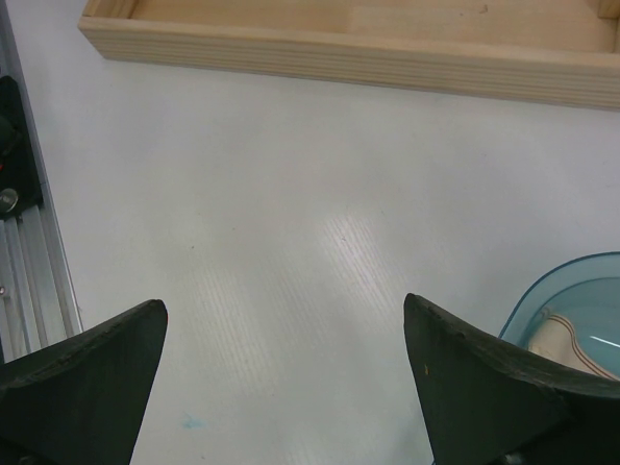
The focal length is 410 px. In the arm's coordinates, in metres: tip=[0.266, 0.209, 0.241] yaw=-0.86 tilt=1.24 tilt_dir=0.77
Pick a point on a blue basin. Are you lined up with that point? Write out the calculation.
Blue basin: at (577, 302)
Spot straight below the gripper: (338, 363)
Error right in the image: about 0.171 m
Error up in the image: about 0.030 m
Image right, in the arm's axes = (cos(yaw), sin(yaw)) = (cos(-0.86), sin(-0.86)) = (0.652, -0.758)
Image up, in the arm's axes = (-sin(yaw), cos(yaw)) = (0.758, 0.652)
Move = error right * image right + error up * image up = 0.171 * (0.652, -0.758) + 0.030 * (0.758, 0.652) = (0.134, -0.110) m
Target = tip + move = (0.266, 0.209) + (0.134, -0.110) = (0.400, 0.099) m
Length of the move = sqrt(0.134^2 + (-0.110)^2) = 0.173 m
Lined up (within 0.02 m)? 0.173 >= 0.02, so no
